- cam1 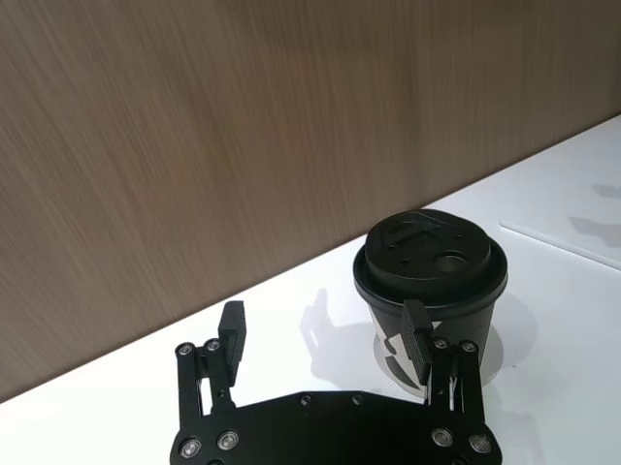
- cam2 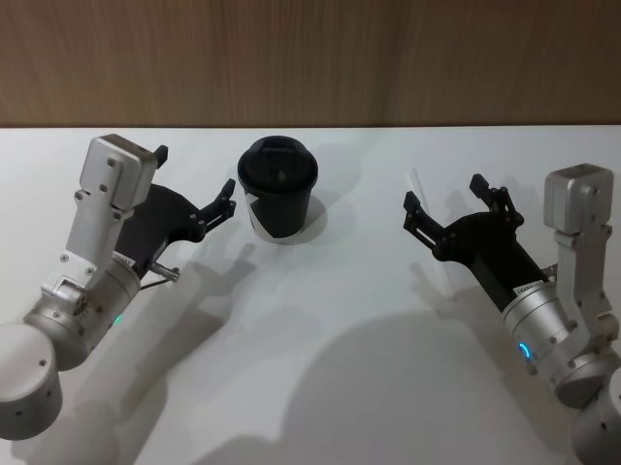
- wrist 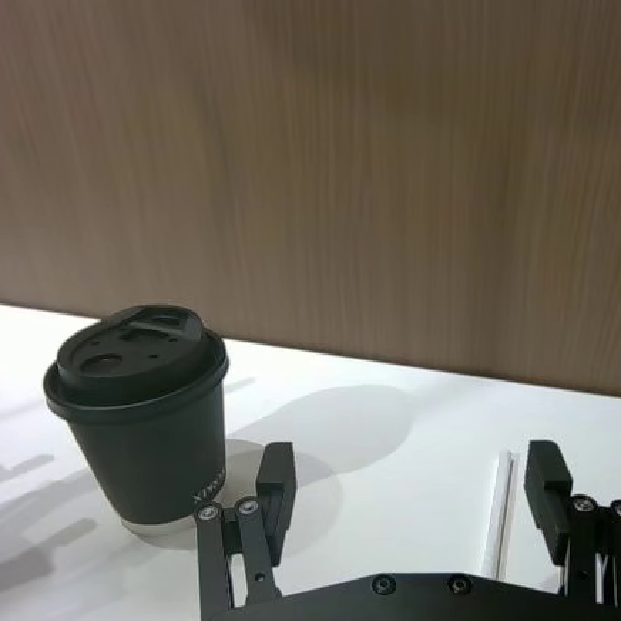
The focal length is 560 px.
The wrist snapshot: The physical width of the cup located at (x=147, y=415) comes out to 8.2 centimeters.
